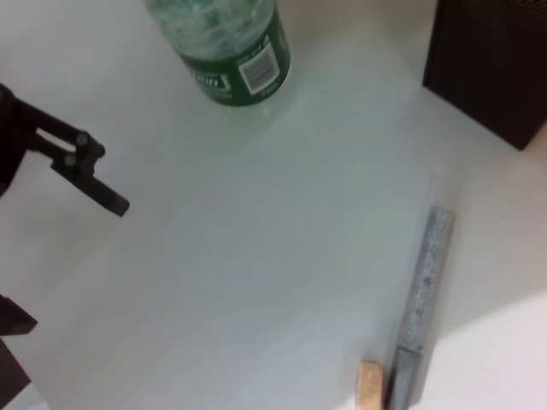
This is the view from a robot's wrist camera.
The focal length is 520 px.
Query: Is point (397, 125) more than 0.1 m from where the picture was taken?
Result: Yes.
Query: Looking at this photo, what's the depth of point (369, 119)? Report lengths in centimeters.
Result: 32.1 cm.
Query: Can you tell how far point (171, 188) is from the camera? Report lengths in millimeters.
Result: 329 mm.
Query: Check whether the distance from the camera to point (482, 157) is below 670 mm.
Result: Yes.
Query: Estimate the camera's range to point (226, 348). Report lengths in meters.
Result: 0.295 m.
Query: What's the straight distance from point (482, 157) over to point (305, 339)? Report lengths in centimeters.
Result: 14.6 cm.
